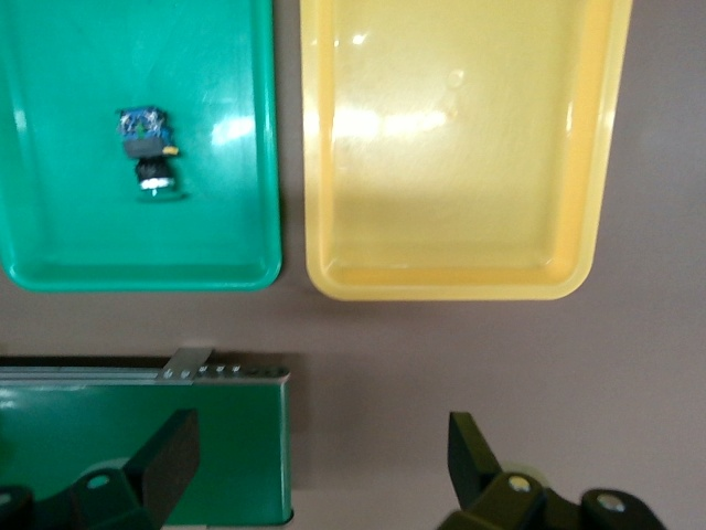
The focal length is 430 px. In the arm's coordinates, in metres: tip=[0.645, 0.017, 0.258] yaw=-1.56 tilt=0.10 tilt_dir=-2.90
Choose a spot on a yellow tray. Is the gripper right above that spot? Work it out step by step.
Yellow tray: pixel (452, 277)
Spot straight below the gripper: (335, 278)
Offset right in the image ≈ 0.112 m
Offset up in the image ≈ -0.004 m
Image right, in the arm's axes = (cos(yaw), sin(yaw)) = (cos(-1.56), sin(-1.56)) = (0.011, -1.000)
Image up, in the arm's axes = (-sin(yaw), cos(yaw)) = (1.000, 0.011)
Move = offset right × image right + offset up × image up = 0.112 × (0.011, -1.000) + (-0.004) × (1.000, 0.011) = (-0.003, -0.112) m
New position = tip + move = (0.645, 0.017) + (-0.003, -0.112) = (0.642, -0.095) m
Distance to move = √((-0.003)² + (-0.112)²) = 0.112 m
Lined up (within 0.02 m)? 0.112 ≥ 0.02, so no
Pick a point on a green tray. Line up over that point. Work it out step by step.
Green tray: pixel (66, 260)
Spot straight below the gripper: (335, 278)
Offset right in the image ≈ -0.259 m
Offset up in the image ≈ 0.018 m
Image right, in the arm's axes = (cos(yaw), sin(yaw)) = (cos(-1.56), sin(-1.56)) = (0.011, -1.000)
Image up, in the arm's axes = (-sin(yaw), cos(yaw)) = (1.000, 0.011)
Move = offset right × image right + offset up × image up = -0.259 × (0.011, -1.000) + 0.018 × (1.000, 0.011) = (0.015, 0.259) m
New position = tip + move = (0.645, 0.017) + (0.015, 0.259) = (0.660, 0.276) m
Distance to move = √(0.015² + 0.259²) = 0.259 m
Lined up to begin with (within 0.02 m)? 0.259 ≥ 0.02, so no
